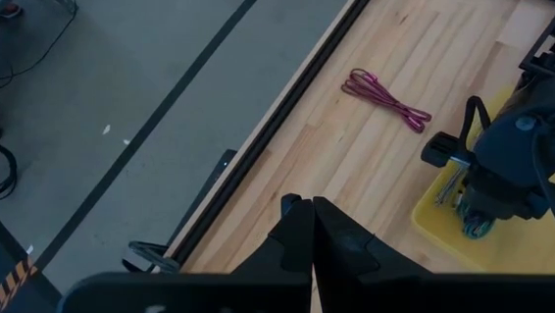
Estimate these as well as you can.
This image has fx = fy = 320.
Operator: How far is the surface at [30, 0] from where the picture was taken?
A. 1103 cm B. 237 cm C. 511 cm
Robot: B
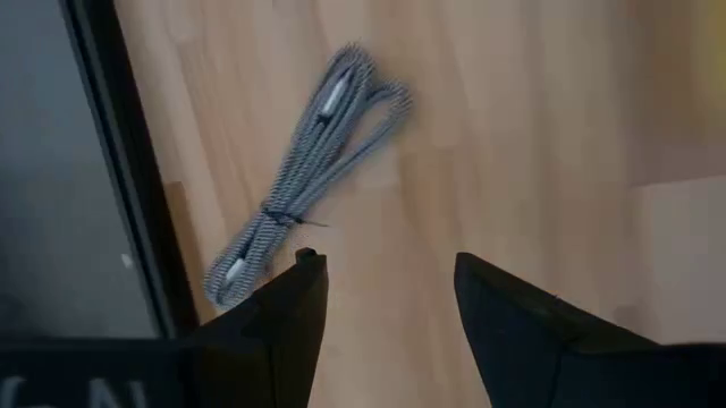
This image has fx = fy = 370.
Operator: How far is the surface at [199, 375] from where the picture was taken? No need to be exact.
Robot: 3 cm
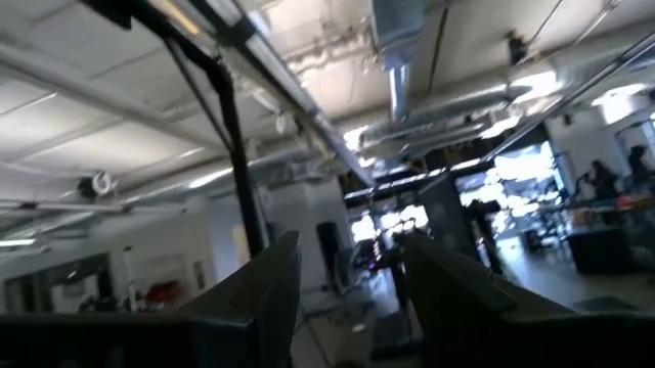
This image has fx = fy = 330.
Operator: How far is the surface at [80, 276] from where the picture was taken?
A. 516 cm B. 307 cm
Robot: A
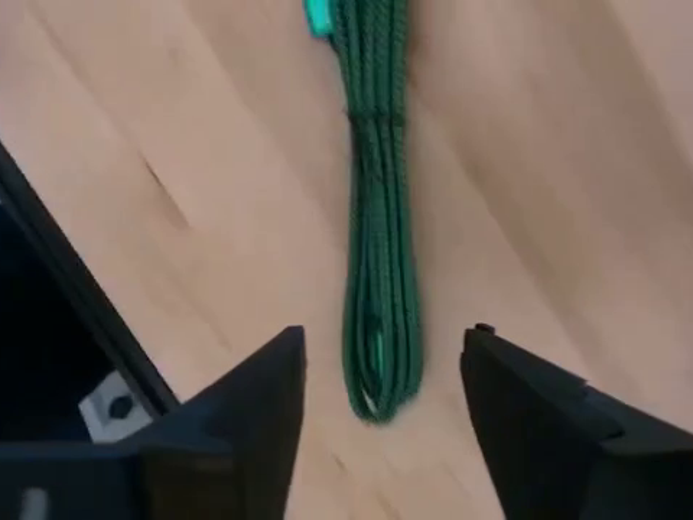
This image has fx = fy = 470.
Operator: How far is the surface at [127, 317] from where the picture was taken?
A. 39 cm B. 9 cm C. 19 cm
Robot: C
